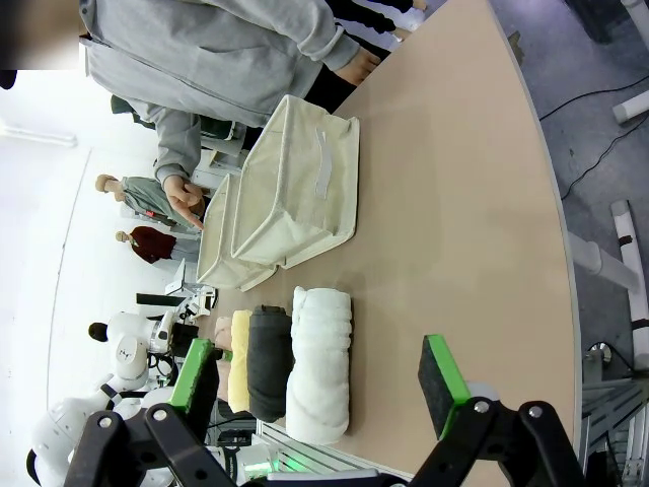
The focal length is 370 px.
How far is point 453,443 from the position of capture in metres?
0.078

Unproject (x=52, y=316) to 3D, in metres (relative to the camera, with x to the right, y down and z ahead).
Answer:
(-3.528, 0.843, 3.766)

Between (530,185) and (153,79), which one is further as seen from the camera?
(153,79)

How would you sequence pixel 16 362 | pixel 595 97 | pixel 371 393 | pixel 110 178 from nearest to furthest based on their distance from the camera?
pixel 371 393 < pixel 595 97 < pixel 110 178 < pixel 16 362

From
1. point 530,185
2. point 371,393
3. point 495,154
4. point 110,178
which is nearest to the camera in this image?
point 530,185

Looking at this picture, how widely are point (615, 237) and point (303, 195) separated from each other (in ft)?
3.264

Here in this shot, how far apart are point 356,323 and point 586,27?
52.69 inches

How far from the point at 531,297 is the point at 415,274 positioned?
0.159m

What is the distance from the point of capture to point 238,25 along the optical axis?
588 mm

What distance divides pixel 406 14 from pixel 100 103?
3865 millimetres

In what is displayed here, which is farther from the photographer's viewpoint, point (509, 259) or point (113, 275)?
point (113, 275)

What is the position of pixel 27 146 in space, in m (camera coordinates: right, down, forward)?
(-4.426, -1.550, 4.011)

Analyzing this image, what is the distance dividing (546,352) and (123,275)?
5.135 metres

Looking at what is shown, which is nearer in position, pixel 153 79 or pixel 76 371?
pixel 153 79

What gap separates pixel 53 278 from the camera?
390.4 centimetres

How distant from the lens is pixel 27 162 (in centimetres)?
398.2

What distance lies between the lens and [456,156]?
39.0cm

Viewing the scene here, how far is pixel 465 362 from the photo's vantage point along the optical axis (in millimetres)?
330

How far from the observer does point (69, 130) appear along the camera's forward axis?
162.12 inches

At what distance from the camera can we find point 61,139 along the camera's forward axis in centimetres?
416.0

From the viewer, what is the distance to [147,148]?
4.806 m

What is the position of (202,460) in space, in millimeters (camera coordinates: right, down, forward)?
(-29, 50, 74)

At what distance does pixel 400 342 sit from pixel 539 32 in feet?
4.999
